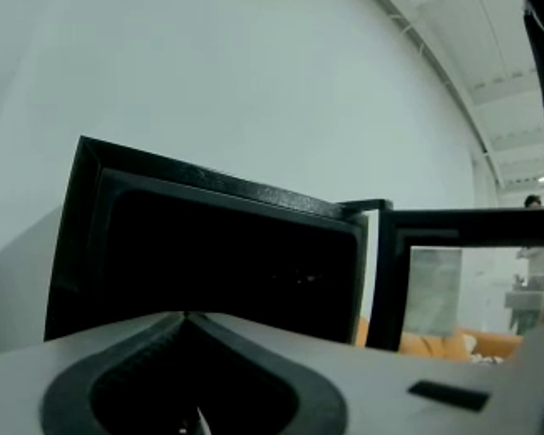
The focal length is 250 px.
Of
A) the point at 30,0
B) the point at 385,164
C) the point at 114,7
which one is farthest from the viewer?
the point at 385,164

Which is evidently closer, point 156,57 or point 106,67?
point 106,67

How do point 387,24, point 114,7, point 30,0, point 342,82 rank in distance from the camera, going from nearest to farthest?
point 30,0 < point 114,7 < point 342,82 < point 387,24

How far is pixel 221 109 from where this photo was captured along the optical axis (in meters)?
0.620

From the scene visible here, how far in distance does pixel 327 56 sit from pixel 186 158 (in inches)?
31.69

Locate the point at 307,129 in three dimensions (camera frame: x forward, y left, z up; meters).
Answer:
(0.853, -0.128, 0.291)

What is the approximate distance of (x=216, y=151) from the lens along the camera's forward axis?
612 millimetres

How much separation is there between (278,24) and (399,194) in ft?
3.272

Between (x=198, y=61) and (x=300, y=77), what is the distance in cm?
41.1

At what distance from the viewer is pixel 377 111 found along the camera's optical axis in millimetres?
1222

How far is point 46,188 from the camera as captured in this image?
33.1cm

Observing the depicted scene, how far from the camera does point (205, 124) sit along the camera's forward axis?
586 millimetres

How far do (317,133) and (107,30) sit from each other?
722mm

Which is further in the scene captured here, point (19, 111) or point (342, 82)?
point (342, 82)

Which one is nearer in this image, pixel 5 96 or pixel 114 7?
pixel 5 96

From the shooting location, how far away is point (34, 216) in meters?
0.315

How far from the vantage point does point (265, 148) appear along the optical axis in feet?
2.383

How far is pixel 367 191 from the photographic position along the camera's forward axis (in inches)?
43.68

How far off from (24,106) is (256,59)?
26.08 inches

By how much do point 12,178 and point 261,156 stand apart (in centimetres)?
61.6

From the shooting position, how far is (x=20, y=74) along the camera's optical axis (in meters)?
0.267

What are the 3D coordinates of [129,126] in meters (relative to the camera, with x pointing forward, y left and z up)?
(0.448, 0.291, 0.193)

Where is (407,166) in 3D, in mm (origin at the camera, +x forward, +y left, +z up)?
(1442, -776, 264)
